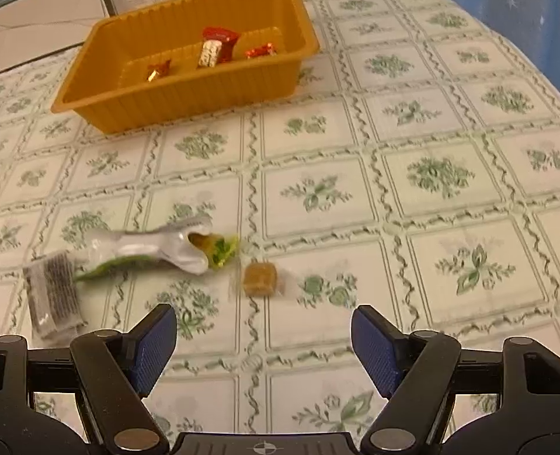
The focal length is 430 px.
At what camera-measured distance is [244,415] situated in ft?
0.78

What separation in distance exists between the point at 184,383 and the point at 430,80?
0.36m

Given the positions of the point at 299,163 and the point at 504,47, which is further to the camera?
the point at 504,47

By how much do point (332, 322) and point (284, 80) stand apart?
0.816 ft

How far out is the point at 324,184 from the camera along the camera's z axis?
346 mm

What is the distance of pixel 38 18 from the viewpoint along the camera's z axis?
60.1 cm

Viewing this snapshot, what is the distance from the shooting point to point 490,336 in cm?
24.1

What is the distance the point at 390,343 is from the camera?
0.318 feet

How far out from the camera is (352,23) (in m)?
0.52

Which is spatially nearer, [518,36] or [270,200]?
[270,200]

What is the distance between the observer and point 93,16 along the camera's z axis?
0.61m

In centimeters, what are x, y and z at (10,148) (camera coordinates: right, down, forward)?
(-34.6, -10.0, 48.0)

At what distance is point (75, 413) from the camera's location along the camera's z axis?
246mm

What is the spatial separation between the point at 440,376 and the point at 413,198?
0.26 metres

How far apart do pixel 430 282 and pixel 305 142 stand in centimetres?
17.2

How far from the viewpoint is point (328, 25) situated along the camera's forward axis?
52.0 centimetres

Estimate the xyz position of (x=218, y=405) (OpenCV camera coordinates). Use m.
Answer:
(-0.036, 0.106, 0.245)

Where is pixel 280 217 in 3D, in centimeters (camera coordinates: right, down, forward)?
(0.0, -0.7, 33.1)

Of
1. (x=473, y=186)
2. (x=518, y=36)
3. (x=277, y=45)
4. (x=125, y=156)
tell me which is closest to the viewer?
(x=473, y=186)

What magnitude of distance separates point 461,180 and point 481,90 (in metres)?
0.14

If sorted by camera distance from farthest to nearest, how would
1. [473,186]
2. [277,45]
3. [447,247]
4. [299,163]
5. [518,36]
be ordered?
[518,36] > [277,45] > [299,163] > [473,186] > [447,247]

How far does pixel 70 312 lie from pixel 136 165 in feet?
0.57

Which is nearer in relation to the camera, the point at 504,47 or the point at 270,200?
the point at 270,200
